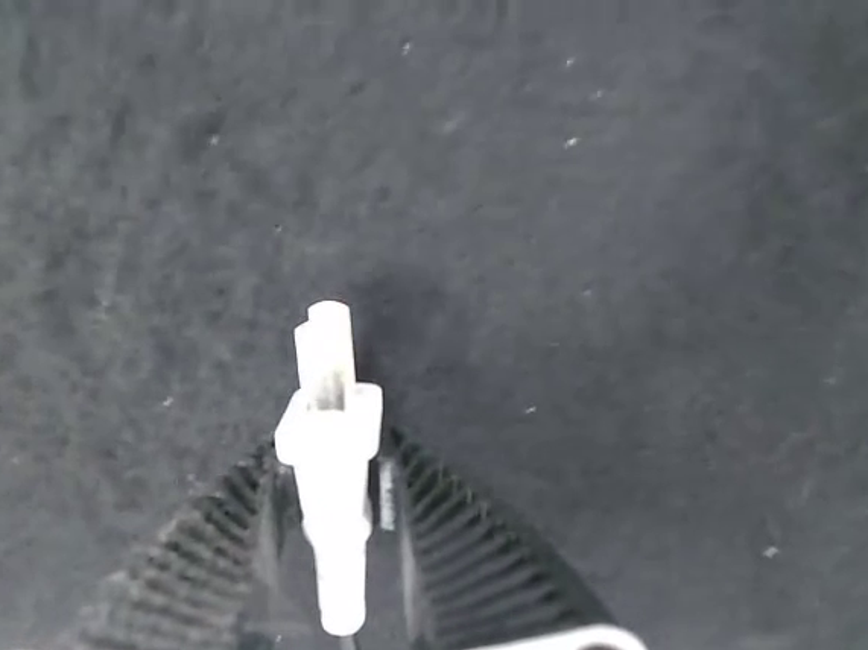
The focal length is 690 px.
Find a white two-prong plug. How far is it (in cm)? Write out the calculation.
Pixel: (333, 509)
Edge pixels: (282, 463), (368, 471)
Size in the image = sqrt((368 - 282)**2 + (471 - 463)**2) = 86 px
True size ~ 1.4 cm
Depth = focal length * true size / size in the image = 690 * 1.4 / 86 = 11.2 cm
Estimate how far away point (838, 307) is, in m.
0.12
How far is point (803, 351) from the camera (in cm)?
12.7
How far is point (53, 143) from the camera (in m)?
0.11
